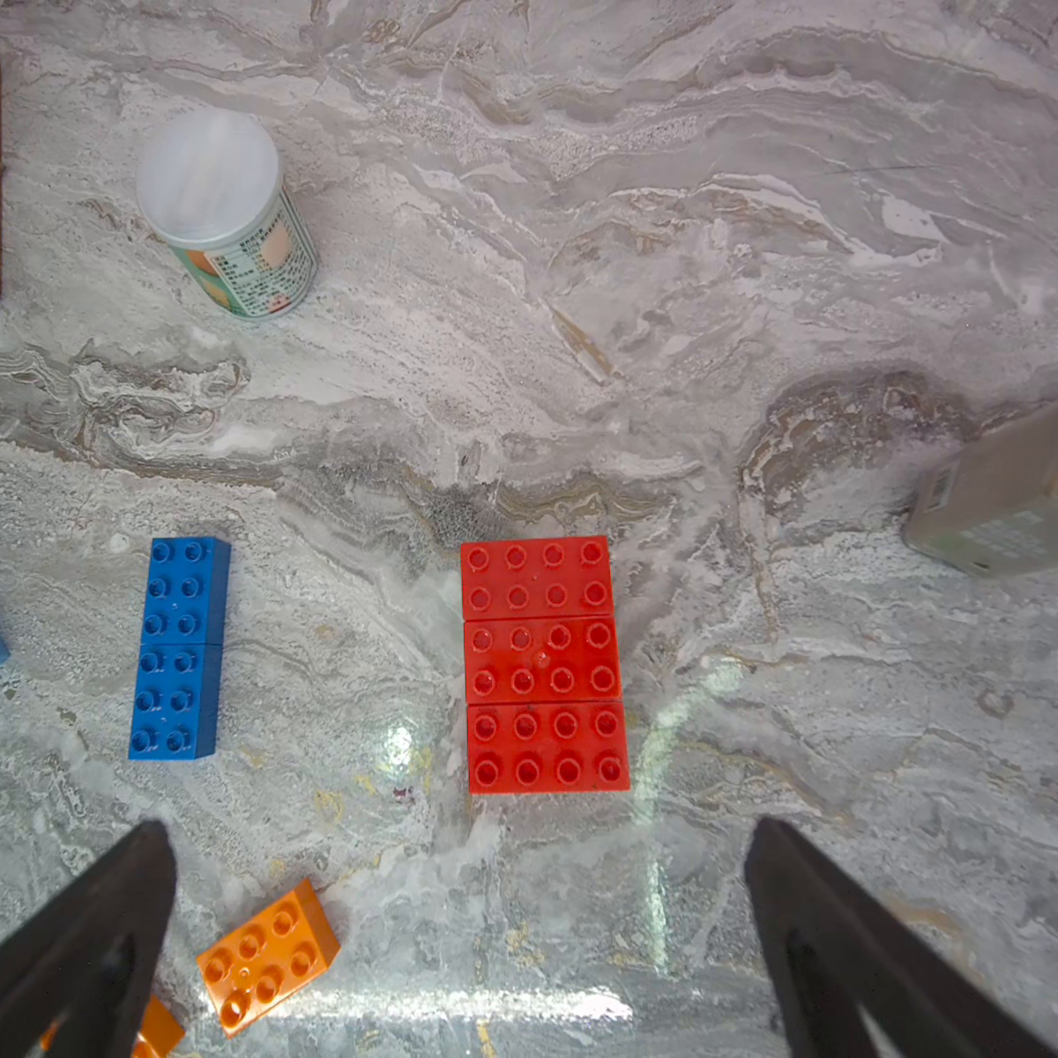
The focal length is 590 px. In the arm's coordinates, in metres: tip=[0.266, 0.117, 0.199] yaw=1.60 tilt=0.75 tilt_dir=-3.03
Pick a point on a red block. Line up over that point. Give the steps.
Red block: at (533, 747)
Going straight down, the gripper lands at: (486, 768)
Offset right in the picture ≈ 0.019 m
Offset up in the picture ≈ 0.007 m
Picture right, in the arm's axes = (cos(yaw), sin(yaw)) = (cos(1.60), sin(1.60)) = (-0.029, 1.000)
Picture up, in the arm's axes = (-sin(yaw), cos(yaw)) = (-1.000, -0.029)
Move = offset right × picture right + offset up × picture up = 0.019 × (-0.029, 1.000) + 0.007 × (-1.000, -0.029) = (-0.008, 0.019) m
Goal = tip + move = (0.266, 0.117) + (-0.008, 0.019) = (0.258, 0.136) m
Length of the move = √((-0.008)² + 0.019²) = 0.021 m
Lined up already (within 0.02 m)? 0.021 ≥ 0.02, so no
